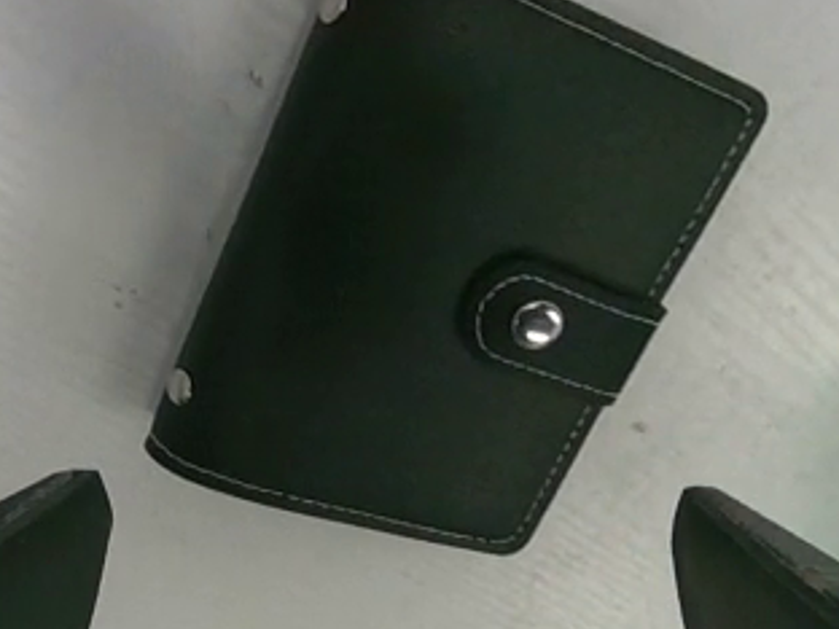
- Would the card holder make it through a 6 inches-wide passage? True or false?
- True
